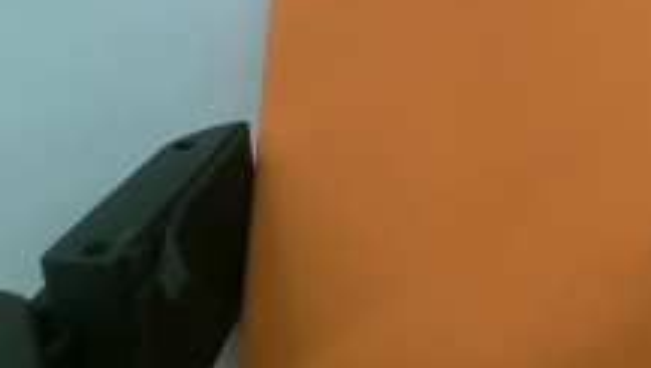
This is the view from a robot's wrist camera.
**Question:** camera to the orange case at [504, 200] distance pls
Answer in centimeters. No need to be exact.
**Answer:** I'd estimate 8 cm.

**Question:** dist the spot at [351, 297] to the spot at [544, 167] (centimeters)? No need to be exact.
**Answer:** Roughly 3 cm.

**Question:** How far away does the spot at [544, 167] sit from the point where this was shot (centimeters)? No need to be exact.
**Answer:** Its depth is about 8 cm.

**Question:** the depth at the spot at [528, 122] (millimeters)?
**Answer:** Somewhere near 84 mm.

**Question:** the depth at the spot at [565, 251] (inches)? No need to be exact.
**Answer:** 3 in, roughly.

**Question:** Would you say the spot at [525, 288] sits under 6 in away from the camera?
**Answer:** yep

